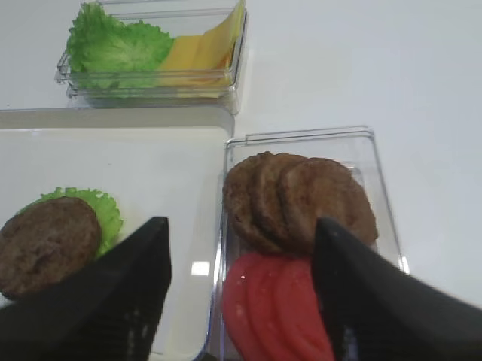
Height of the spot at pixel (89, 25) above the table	7.1 cm.
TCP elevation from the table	19.8 cm.
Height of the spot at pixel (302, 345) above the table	4.2 cm.
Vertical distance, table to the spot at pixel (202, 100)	2.7 cm.
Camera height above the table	31.4 cm.
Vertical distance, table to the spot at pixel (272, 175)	5.7 cm.
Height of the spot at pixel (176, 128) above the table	0.0 cm.
